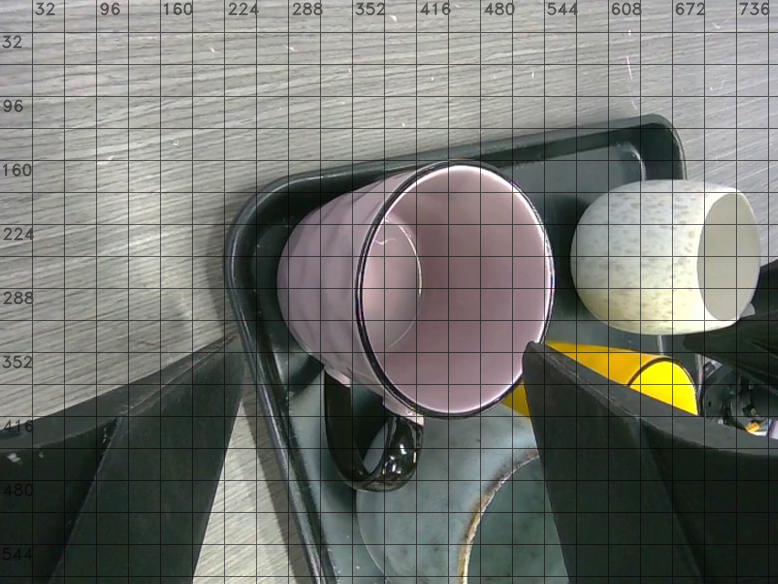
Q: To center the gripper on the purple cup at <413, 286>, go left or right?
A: right
